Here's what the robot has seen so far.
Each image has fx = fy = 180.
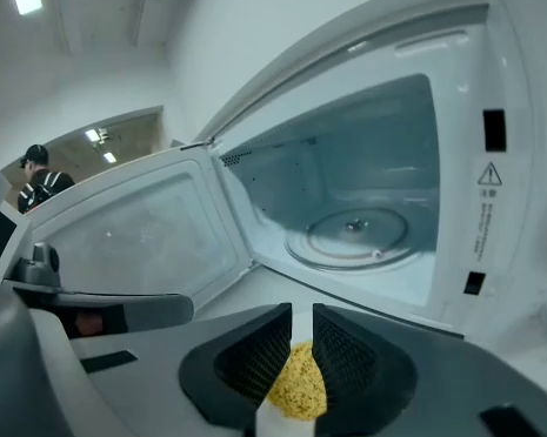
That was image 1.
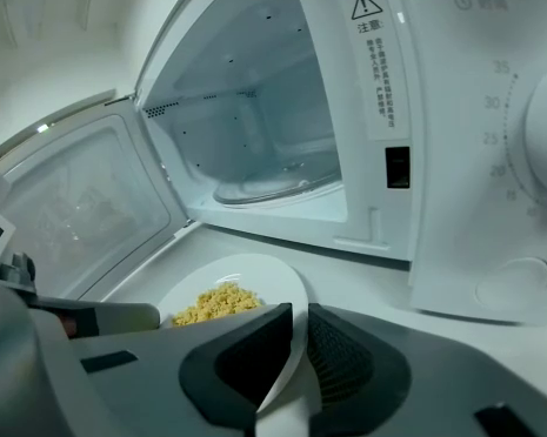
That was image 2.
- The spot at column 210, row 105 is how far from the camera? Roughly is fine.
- 31 cm
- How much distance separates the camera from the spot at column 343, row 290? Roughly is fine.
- 12 cm
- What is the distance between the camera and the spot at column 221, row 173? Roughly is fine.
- 36 cm
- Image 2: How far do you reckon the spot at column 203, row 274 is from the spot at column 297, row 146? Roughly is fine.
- 35 cm
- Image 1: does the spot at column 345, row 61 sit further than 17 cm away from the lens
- No
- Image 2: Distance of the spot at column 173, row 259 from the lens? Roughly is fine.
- 26 cm
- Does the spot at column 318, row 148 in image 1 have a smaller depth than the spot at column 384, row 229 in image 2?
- No
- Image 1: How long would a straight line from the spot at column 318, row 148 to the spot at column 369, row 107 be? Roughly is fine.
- 19 cm
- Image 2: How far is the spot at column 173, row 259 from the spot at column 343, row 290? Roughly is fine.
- 25 cm
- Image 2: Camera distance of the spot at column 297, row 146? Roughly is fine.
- 40 cm
